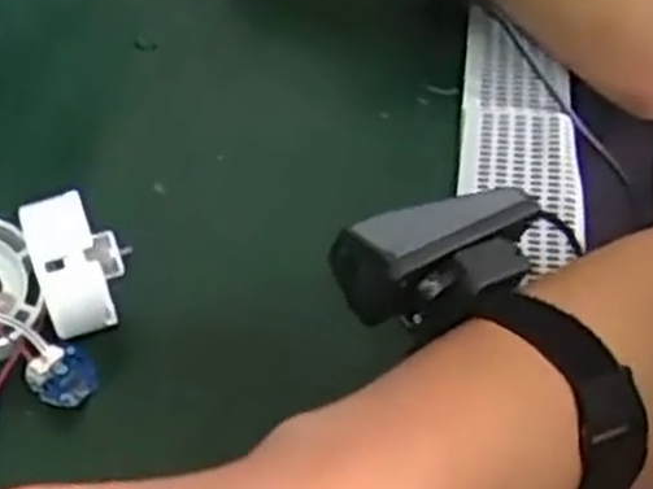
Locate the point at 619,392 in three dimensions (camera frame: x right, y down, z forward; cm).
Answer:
(9.0, 4.5, 31.4)

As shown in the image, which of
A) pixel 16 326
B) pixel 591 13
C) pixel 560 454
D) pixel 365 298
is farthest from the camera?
pixel 591 13

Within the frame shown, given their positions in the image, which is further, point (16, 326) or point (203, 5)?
point (203, 5)

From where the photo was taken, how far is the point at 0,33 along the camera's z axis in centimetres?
54.4

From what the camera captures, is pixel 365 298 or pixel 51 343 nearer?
pixel 365 298

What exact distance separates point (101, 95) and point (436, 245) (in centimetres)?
25.5

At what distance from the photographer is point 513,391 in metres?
0.30

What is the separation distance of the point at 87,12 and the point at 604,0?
264 mm

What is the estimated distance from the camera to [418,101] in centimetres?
50.6

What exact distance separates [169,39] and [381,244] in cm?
26.0

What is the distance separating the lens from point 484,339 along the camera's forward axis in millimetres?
318

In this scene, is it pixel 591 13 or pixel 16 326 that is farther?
pixel 591 13

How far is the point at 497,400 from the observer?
0.986 ft

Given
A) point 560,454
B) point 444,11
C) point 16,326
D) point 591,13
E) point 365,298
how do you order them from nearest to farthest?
point 560,454
point 365,298
point 16,326
point 591,13
point 444,11

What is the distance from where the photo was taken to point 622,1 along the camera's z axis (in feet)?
1.53

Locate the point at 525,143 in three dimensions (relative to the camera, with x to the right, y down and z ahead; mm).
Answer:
(95, -48, 499)

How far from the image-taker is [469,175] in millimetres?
511

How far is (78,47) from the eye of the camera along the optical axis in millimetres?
532

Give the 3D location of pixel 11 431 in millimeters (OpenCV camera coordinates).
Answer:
(-119, 70, 385)

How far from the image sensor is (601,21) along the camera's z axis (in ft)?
1.55

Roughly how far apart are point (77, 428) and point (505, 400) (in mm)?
178

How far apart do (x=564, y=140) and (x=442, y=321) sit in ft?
0.66

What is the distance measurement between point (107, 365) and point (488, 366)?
165 mm
